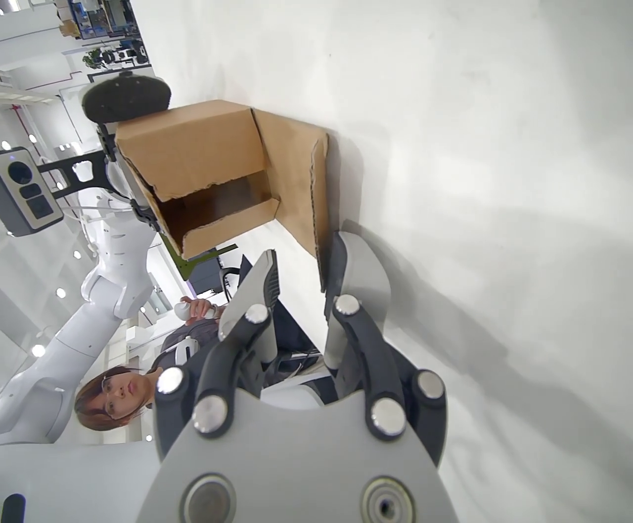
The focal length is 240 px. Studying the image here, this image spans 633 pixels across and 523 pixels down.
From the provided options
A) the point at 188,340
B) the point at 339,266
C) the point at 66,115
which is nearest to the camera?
the point at 339,266

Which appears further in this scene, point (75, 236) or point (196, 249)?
point (75, 236)

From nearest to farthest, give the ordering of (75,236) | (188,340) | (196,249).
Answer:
1. (196,249)
2. (188,340)
3. (75,236)

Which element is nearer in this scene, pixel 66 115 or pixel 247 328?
pixel 247 328

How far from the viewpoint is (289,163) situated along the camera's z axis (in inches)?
4.97

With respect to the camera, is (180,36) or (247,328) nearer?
(247,328)

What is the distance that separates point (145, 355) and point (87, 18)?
6.50m

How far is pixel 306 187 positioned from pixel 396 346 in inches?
3.62

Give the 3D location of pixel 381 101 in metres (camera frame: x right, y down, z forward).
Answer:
(0.022, -0.043, 0.066)

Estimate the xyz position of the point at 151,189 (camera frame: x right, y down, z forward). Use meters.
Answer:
(-0.090, -0.035, 0.135)

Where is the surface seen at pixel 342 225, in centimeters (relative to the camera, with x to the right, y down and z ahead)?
(1.8, -1.2, 11.3)

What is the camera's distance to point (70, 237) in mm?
5410

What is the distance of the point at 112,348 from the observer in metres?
4.81

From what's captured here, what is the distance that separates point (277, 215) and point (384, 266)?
4.12 inches

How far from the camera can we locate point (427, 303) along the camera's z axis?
0.08m

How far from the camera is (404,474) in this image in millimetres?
46

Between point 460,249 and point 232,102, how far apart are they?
7.07 inches

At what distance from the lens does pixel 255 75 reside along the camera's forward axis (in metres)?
0.12

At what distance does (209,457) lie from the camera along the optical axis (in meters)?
0.05

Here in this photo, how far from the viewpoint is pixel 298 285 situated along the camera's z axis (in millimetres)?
231

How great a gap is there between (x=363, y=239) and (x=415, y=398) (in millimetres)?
60

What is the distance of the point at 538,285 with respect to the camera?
0.160 ft
